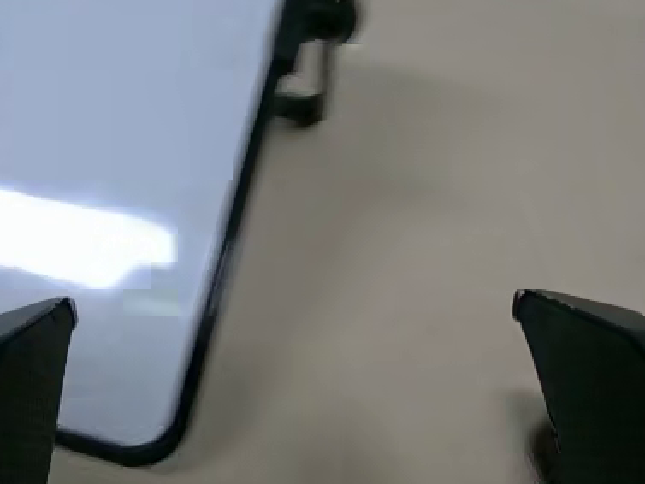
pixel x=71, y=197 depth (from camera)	0.174m
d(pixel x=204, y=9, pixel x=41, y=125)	0.055m
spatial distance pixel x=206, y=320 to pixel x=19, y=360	0.095m
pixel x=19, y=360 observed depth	0.076m
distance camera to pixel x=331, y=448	0.191m
